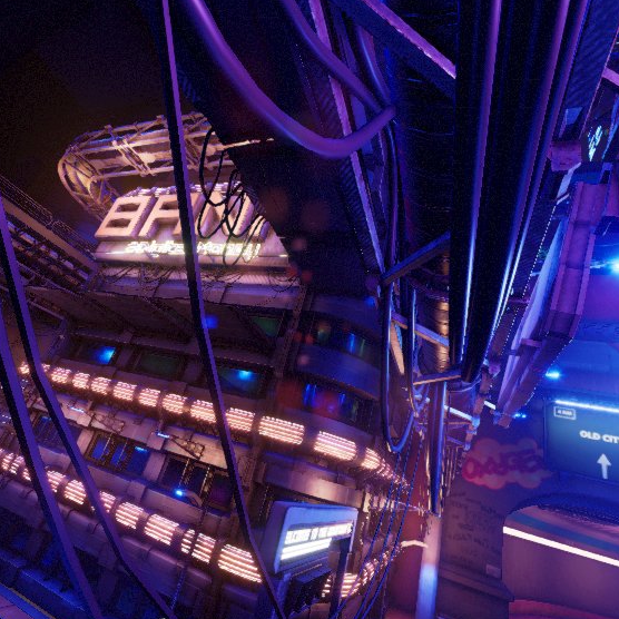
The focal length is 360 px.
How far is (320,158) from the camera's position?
203 cm

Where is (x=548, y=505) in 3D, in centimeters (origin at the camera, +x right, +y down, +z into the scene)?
(2200, 1815, 3337)

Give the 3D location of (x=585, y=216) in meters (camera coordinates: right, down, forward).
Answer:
(4.50, -1.52, 5.94)

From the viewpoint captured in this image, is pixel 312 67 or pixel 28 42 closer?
pixel 312 67

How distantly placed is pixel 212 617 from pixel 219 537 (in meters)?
2.49

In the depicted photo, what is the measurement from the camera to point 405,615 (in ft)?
92.0

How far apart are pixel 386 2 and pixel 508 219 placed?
98.3 inches

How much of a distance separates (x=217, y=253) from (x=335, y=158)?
18.3 m

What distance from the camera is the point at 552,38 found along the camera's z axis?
94 cm

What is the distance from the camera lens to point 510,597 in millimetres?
25715

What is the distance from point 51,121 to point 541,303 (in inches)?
3857

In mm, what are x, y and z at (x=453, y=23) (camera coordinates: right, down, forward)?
(1033, -2054, 2594)

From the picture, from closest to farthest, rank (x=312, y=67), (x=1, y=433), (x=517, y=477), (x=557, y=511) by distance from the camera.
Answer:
(x=312, y=67)
(x=1, y=433)
(x=517, y=477)
(x=557, y=511)

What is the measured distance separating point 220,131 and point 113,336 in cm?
1557

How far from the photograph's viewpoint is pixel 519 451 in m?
30.3

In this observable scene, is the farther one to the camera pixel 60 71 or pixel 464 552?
pixel 60 71

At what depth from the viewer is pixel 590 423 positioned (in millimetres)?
29179

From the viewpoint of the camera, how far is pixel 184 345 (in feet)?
61.5

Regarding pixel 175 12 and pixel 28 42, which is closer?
pixel 175 12

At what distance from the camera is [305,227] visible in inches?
515

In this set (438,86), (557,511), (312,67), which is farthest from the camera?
(557,511)

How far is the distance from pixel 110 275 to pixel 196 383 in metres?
10.5

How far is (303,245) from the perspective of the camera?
1384cm
